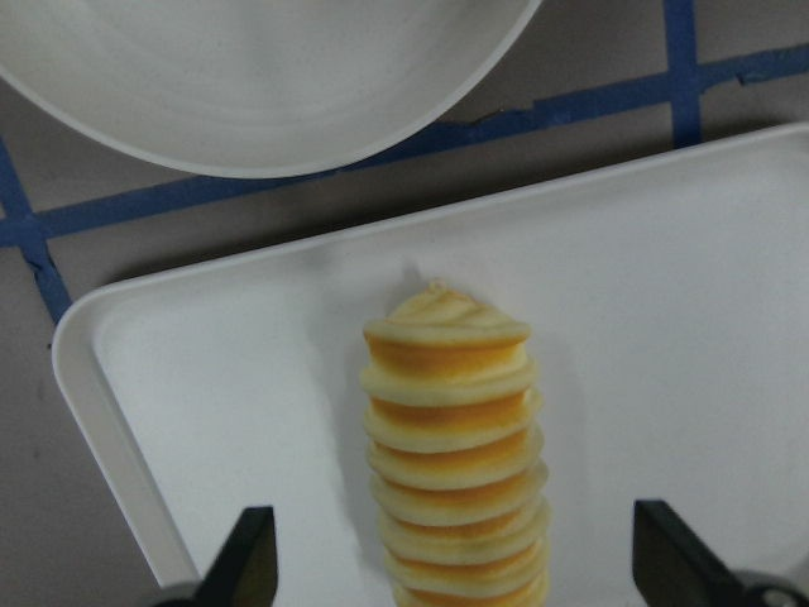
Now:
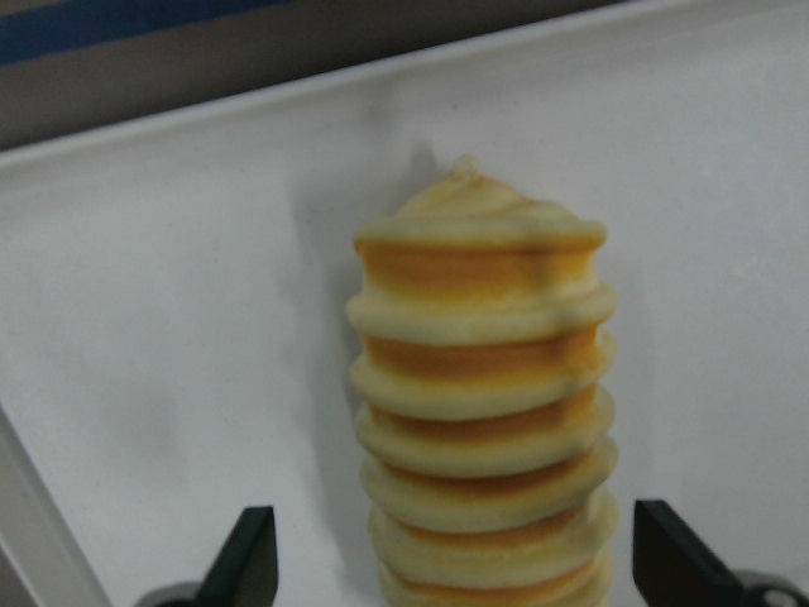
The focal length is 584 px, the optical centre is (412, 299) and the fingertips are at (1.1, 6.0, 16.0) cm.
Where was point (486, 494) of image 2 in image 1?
[450, 501]
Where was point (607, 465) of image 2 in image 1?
[537, 483]
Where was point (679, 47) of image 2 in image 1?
[591, 202]
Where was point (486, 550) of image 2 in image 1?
[451, 539]
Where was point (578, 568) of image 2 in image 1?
[519, 553]
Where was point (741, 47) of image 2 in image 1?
[636, 200]
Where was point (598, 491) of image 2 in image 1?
[534, 500]
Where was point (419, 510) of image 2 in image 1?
[406, 510]
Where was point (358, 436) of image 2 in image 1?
[367, 460]
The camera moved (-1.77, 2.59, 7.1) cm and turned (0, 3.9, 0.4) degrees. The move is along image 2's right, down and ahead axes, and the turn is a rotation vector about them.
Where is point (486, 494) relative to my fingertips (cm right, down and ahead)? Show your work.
Match in image 1: (450, 501)
Lens distortion: small
Corrected for the turn = (450, 501) rotated by (0, -3.9, -0.4) degrees = (412, 500)
Shift in x = 412 − 486 = -74 px
Pixels from centre = 412 − 412 = 0 px
Depth = (focal length × move right − pixels from centre × move ahead) / shift = (584 × (-1.77) − 0 × 7.1) / (-74) = (-1033.68 − 0) / (-74) = -1033.68 / (-74) = 14.0 cm
Right of the camera = (x − centre x) × depth / focal length = (486 − 412) × 14.0 / 584 = 1.8 cm
Down from the camera = (y − centre y) × depth / focal length = (494 − 299) × 14.0 / 584 = 4.7 cm
From the fingertips = (right, down, depth) − fingertips = (1.8, 4.7, 14.0) − (1.1, 6.0, 16.0) = (0.7, -1.3, -2.0) cm
Is that point where the fingertips would close? maybe
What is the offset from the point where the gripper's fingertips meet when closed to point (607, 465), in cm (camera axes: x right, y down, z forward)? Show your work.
Match in image 1: (537, 483)
Lens distortion: small
Corrected for the turn = (537, 483) rotated by (0, -3.9, -0.4) degrees = (497, 480)
Shift in x = 497 − 607 = -110 px
Pixels from centre = 497 − 412 = 85 px
Depth = (focal length × move right − pixels from centre × move ahead) / shift = (584 × (-1.77) − 85 × 7.1) / (-110) = (-1033.68 − 603.5) / (-110) = -1637.18 / (-110) = 14.9 cm
Right of the camera = (x − centre x) × depth / focal length = (607 − 412) × 14.9 / 584 = 5.0 cm
Down from the camera = (y − centre y) × depth / focal length = (465 − 299) × 14.9 / 584 = 4.2 cm
From the fingertips = (right, down, depth) − fingertips = (5.0, 4.2, 14.9) − (1.1, 6.0, 16.0) = (3.9, -1.8, -1.1) cm
Is that point where the fingertips would close? no
